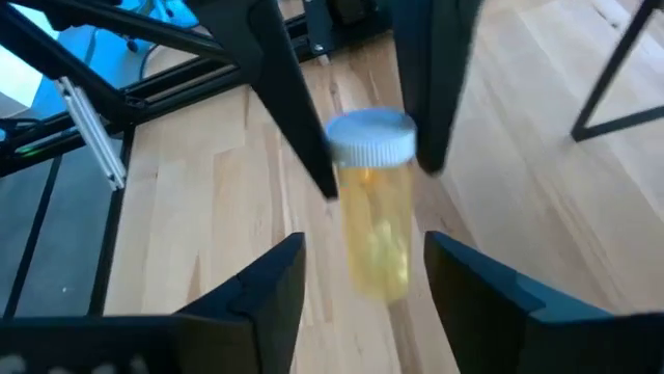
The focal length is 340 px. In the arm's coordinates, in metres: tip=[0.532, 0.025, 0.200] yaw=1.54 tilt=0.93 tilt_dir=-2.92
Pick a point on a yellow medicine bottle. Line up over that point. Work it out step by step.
Yellow medicine bottle: at (365, 156)
Going straight down, the gripper lands at: (370, 244)
Error right in the picture ≈ 0.008 m
Error up in the picture ≈ 0.007 m
Picture right, in the arm's axes = (cos(yaw), sin(yaw)) = (cos(1.54), sin(1.54)) = (0.031, 1.000)
Picture up, in the arm's axes = (-sin(yaw), cos(yaw)) = (-1.000, 0.031)
Move = error right × picture right + error up × picture up = 0.008 × (0.031, 1.000) + 0.007 × (-1.000, 0.031) = (-0.007, 0.008) m
Target = tip + move = (0.532, 0.025) + (-0.007, 0.008) = (0.525, 0.033) m
Distance to move = √((-0.007)² + 0.008²) = 0.011 m
Lined up before moving (within 0.02 m)? 0.011 < 0.02, so yes
